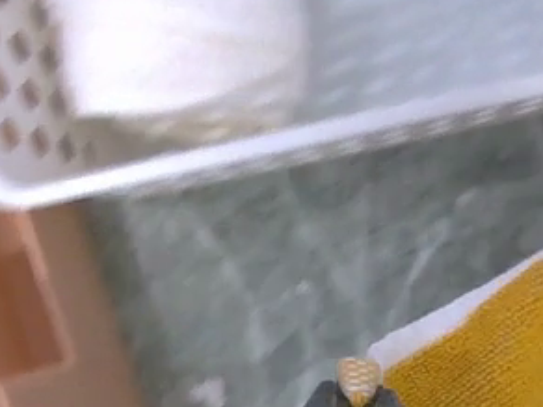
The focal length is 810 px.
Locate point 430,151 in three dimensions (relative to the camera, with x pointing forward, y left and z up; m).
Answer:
(0.290, -0.058, 0.019)

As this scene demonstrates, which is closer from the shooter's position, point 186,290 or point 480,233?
point 480,233

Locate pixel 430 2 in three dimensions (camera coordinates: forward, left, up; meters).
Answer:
(0.291, -0.058, 0.071)

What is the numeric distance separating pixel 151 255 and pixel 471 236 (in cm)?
11.9

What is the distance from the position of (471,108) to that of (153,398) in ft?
0.556

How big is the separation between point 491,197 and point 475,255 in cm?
2.2

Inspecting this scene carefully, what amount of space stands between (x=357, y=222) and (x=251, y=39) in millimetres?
78

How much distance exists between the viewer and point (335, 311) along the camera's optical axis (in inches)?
11.56

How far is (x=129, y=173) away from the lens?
225 mm

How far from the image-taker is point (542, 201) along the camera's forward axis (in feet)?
0.919

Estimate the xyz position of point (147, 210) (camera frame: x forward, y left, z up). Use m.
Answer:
(0.312, 0.045, -0.004)

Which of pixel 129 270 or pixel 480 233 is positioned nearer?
pixel 480 233

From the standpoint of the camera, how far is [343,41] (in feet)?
0.974

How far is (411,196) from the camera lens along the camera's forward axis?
0.291 m

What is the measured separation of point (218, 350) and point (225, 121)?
0.294ft

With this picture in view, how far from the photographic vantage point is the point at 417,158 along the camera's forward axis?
0.291m

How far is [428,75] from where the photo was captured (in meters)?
0.290

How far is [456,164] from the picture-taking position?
28.8 centimetres

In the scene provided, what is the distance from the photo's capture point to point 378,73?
0.294 metres

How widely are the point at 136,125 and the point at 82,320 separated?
0.074m
